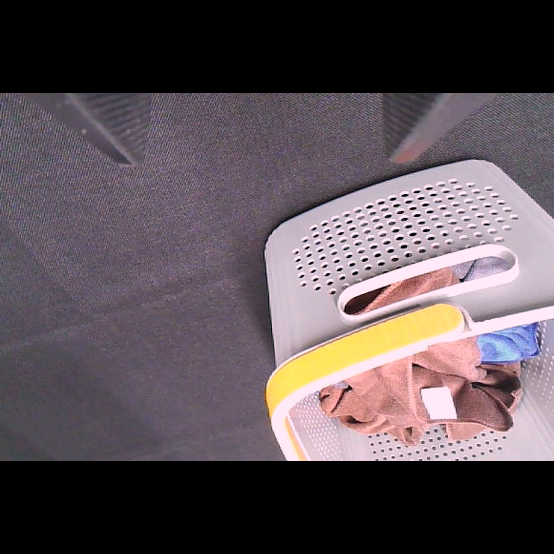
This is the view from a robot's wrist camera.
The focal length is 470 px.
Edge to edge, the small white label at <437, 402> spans 2.7 cm.
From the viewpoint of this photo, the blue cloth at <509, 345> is 48.1 cm away.
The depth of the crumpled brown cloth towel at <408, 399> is 46.4 cm.
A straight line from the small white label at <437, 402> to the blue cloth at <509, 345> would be 9.6 cm long.
